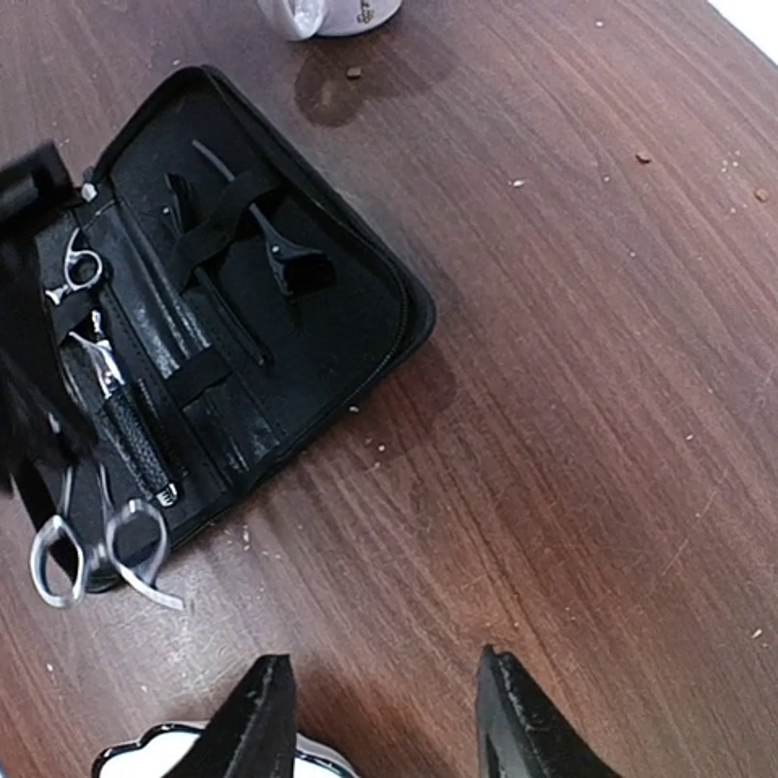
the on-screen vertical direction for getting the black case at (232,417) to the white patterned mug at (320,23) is up
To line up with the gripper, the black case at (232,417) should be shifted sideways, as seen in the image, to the right.
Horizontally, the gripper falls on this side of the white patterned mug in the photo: right
